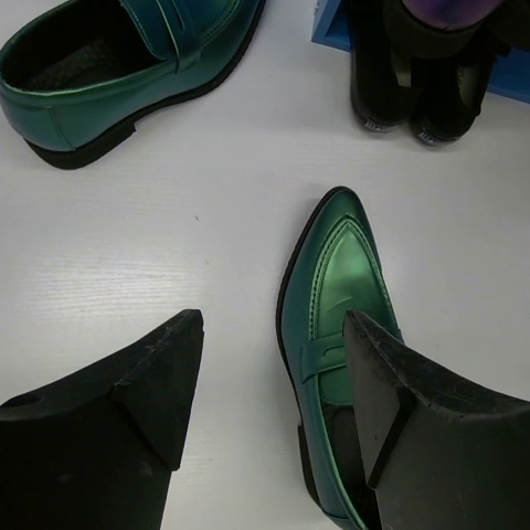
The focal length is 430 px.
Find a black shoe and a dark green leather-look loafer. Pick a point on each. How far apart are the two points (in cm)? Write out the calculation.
Black shoe: at (388, 77), depth ≈ 39.3 cm
Dark green leather-look loafer: at (95, 65), depth ≈ 37.2 cm
Gap across the image ≈ 25.9 cm
Depth gap = 39.3 - 37.2 = 2.1 cm
Total distance = √(gap across the image² + depth gap²) = √(25.9² + 2.1²) = 26.0 cm
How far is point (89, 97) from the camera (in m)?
0.33
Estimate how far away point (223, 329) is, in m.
0.41
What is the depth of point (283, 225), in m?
0.43
